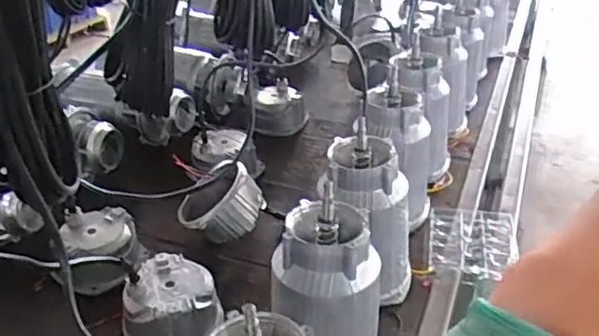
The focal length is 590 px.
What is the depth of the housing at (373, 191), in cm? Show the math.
Edges: (331, 143), (410, 287)
Physical size ≈ 22.4 cm
Apparent size = √((410 - 331)² + (287 - 143)²) = 164 px
Distance = focal length · physical size / apparent size = 590 · 22.4 / 164 = 80.6 cm
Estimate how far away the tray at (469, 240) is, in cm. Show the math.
Edges: (431, 246), (518, 246)
Physical size ≈ 13.6 cm
Apparent size = 518 - 431 = 87 px
Distance = focal length · physical size / apparent size = 590 · 13.6 / 87 = 92.2 cm
